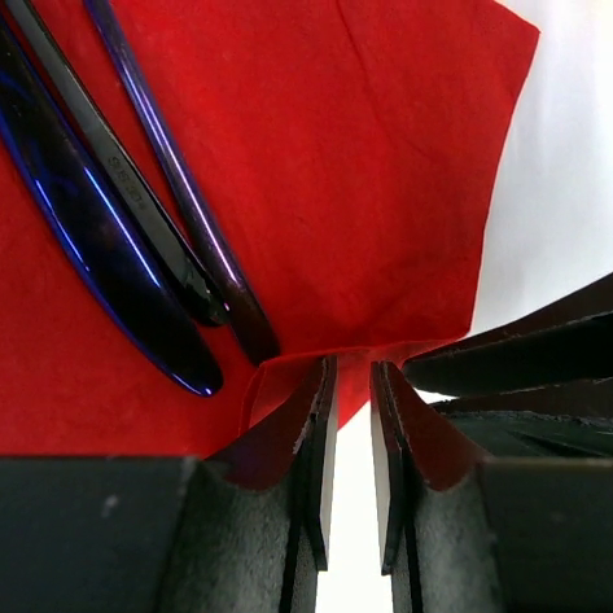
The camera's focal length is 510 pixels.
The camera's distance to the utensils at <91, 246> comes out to 4.7 inches.
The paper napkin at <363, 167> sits 2.6 inches from the gripper's fingertips.
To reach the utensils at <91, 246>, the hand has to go left.
